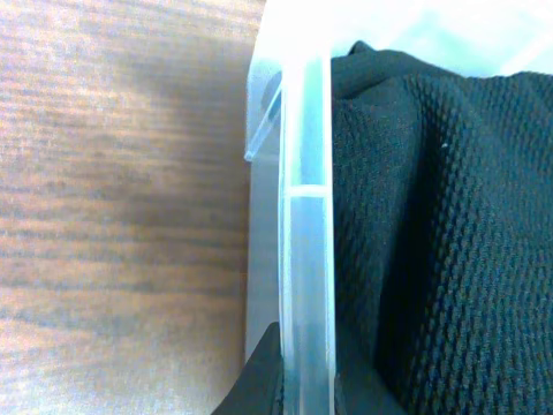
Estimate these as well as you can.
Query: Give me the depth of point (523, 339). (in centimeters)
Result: 11.0cm.
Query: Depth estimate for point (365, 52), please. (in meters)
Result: 0.208m.
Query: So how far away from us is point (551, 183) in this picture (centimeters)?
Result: 15.2cm.
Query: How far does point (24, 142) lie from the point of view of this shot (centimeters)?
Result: 20.1cm.
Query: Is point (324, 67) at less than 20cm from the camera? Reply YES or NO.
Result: YES.
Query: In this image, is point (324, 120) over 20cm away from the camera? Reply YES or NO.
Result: NO.
